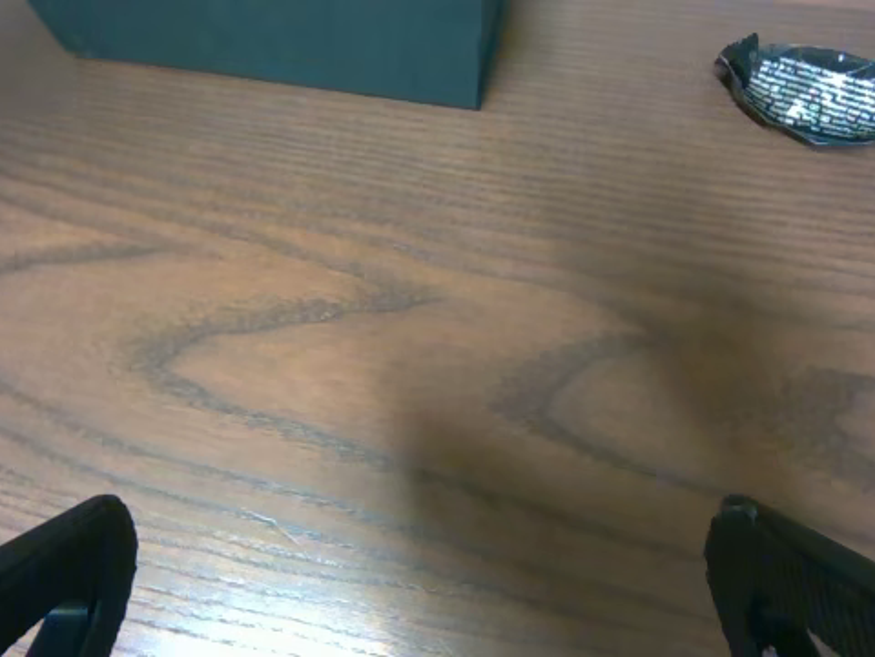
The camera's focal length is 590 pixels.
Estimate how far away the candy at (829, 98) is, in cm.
21.5
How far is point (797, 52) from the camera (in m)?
0.227
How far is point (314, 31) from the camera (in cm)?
23.2
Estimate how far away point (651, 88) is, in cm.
25.5
